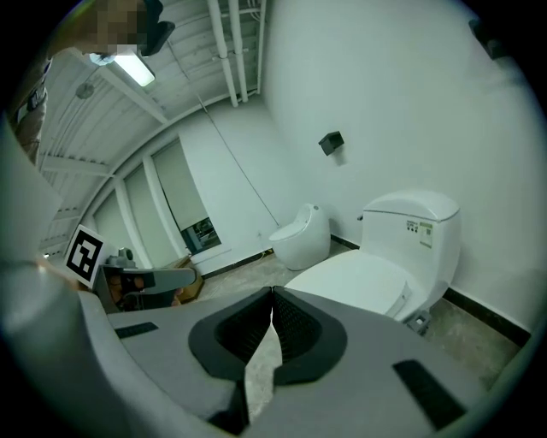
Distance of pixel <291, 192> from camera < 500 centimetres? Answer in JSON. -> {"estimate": true}
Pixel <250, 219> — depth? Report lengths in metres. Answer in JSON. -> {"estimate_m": 1.985}
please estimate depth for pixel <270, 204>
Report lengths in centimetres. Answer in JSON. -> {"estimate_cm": 198.6}
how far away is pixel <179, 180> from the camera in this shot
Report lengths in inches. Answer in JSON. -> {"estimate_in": 78.0}
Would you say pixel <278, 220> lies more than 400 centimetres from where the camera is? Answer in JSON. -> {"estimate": false}
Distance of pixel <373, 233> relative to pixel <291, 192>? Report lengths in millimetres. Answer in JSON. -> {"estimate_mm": 1587}
